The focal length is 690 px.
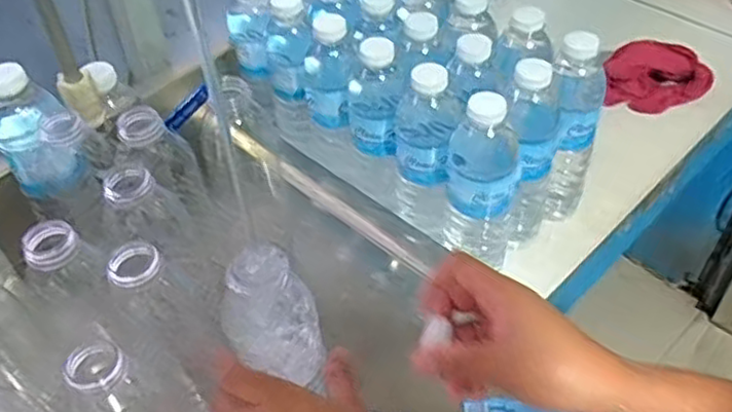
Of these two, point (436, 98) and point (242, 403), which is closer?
point (242, 403)

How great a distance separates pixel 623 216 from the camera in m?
0.761

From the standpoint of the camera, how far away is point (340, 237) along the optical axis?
2.267 feet

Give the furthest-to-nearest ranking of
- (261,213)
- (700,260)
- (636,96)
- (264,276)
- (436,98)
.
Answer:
(700,260)
(636,96)
(261,213)
(436,98)
(264,276)

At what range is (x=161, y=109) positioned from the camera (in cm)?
75.0

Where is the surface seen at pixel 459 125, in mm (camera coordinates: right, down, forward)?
(81, -70, 606)

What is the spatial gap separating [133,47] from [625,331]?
1.276 m

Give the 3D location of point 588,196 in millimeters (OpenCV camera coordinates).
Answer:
(245, -10, 762)

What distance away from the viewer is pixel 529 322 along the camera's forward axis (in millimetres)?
399

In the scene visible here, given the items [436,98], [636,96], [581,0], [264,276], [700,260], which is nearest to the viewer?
[264,276]

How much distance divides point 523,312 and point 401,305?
0.254m

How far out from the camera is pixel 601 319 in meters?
1.584

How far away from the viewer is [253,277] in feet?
1.307

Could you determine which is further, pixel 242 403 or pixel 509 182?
pixel 509 182

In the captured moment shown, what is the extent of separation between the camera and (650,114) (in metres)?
0.848

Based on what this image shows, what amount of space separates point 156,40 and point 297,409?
1.510 ft

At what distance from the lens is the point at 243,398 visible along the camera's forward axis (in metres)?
0.432

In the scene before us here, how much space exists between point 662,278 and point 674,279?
0.091 ft

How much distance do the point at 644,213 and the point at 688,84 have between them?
19.7 centimetres

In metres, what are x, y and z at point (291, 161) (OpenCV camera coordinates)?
(-0.083, -0.049, 0.774)

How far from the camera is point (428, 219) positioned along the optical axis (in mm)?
690

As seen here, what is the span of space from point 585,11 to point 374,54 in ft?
1.872

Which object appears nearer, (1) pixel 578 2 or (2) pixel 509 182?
(2) pixel 509 182
